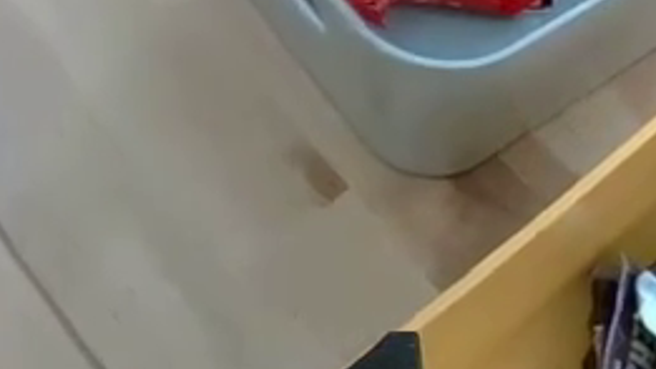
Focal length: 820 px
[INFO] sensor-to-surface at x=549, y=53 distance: 8 inches
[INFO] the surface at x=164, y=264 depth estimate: 10 inches
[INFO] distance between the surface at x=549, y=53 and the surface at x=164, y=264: 5 inches
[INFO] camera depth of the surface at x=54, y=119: 11 inches
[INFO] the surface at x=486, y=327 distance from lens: 8 inches
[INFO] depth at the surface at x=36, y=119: 11 inches
